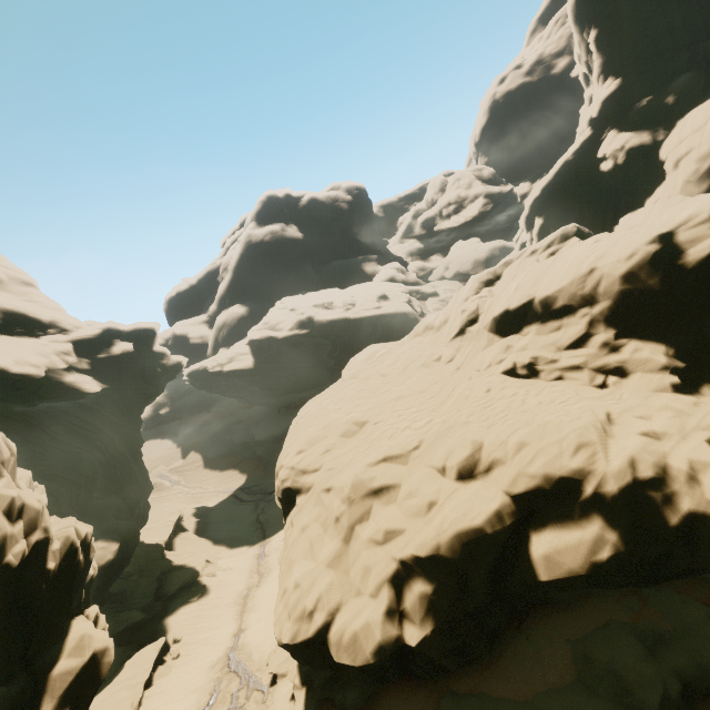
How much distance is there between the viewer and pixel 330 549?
11773 millimetres

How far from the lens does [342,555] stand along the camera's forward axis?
11.5 m

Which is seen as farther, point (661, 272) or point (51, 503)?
point (51, 503)

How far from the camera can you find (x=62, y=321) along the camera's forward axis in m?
29.4

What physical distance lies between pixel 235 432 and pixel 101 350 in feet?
107

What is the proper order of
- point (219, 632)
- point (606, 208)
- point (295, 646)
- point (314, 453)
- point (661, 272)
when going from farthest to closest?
1. point (606, 208)
2. point (219, 632)
3. point (314, 453)
4. point (661, 272)
5. point (295, 646)

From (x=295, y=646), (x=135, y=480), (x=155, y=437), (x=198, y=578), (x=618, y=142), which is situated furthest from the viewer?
(x=155, y=437)

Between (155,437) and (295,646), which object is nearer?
(295,646)

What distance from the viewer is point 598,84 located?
129 feet

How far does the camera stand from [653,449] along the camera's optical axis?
9375mm

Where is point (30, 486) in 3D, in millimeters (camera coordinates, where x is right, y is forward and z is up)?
(-16839, 18422, -6822)

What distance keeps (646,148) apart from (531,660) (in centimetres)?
4301

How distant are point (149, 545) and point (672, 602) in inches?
1368

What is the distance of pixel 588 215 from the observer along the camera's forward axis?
38875 mm

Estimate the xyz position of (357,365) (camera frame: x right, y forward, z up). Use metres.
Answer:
(0.17, 22.30, -0.66)

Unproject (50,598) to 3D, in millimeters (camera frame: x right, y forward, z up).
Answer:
(-9724, 11336, -7776)

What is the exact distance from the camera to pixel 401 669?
10.1m

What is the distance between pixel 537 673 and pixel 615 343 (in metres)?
10.3

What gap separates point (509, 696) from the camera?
909 cm

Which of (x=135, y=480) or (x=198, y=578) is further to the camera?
(x=135, y=480)

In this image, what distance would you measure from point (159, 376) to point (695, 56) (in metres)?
58.1

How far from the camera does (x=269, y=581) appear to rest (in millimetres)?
25438

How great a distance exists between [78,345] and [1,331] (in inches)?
184
